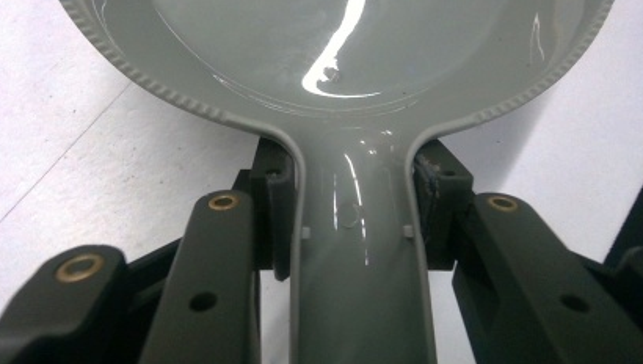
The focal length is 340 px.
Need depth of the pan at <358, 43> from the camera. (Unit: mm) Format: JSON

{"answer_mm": 125}

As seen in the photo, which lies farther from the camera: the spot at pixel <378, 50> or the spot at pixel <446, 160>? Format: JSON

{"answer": "spot at pixel <378, 50>"}

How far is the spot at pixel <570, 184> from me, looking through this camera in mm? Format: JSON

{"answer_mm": 137}

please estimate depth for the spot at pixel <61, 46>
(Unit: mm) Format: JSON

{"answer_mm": 149}

